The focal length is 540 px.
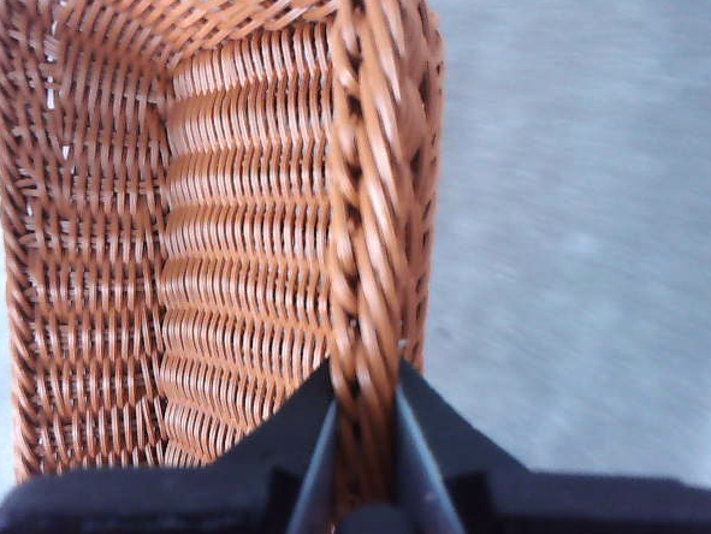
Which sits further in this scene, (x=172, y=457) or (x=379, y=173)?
(x=172, y=457)

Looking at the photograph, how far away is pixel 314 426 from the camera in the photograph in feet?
0.306

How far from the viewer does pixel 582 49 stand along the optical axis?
0.277m

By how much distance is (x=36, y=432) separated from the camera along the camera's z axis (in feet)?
0.733

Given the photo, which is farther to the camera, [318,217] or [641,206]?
[641,206]

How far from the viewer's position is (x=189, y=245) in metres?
0.243

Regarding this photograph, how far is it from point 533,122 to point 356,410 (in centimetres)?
22.4

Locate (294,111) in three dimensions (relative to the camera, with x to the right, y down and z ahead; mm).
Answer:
(-23, -58, 203)

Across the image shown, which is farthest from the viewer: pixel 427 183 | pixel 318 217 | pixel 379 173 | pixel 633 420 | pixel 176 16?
pixel 633 420

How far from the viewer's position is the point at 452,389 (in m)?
0.281

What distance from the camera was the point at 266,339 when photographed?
0.683ft

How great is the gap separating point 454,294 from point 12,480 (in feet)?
1.253

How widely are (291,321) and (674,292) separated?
0.563ft

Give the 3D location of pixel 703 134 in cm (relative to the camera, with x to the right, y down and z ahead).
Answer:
(16.0, -6.1, 24.5)

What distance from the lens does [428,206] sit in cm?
13.8

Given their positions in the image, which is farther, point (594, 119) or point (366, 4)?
point (594, 119)

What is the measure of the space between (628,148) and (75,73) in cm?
25.2

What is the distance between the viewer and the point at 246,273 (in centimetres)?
21.7

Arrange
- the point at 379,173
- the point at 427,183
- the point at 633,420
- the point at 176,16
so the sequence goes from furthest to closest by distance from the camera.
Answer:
the point at 633,420, the point at 176,16, the point at 427,183, the point at 379,173

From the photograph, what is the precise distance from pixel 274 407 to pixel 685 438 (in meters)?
0.175

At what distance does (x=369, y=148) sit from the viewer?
0.108 meters

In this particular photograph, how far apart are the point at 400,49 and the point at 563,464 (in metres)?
0.215

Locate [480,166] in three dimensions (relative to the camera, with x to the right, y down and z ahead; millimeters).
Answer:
(68, -55, 293)
